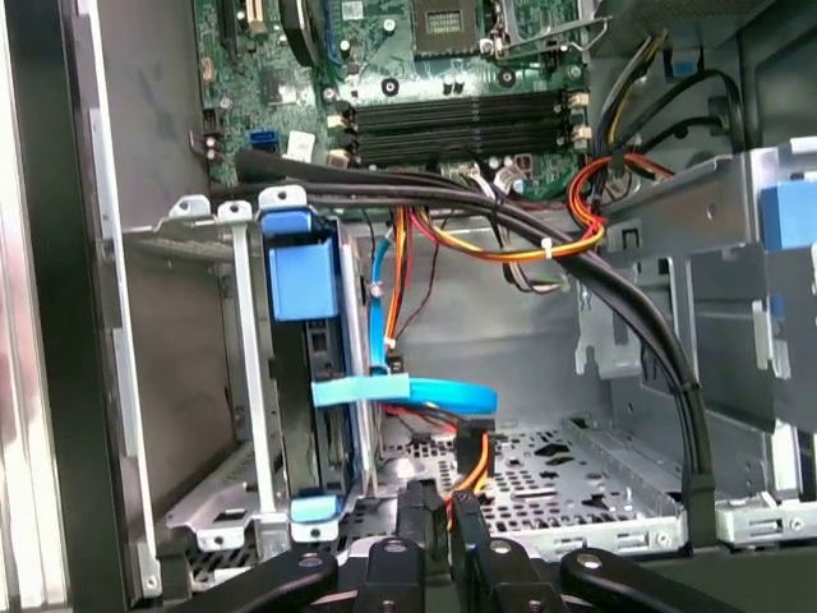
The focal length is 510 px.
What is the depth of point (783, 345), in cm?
17.0
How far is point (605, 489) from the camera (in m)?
0.232
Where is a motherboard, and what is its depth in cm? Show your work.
Pixel: (359, 83)
Edge pixels: (203, 99), (586, 99)
Apparent span = 586 - 203 = 383 px
Real span: about 24.0 cm
Depth = focal length * real span / apparent span = 510 * 24.0 / 383 = 32.0 cm
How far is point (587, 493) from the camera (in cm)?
22.9
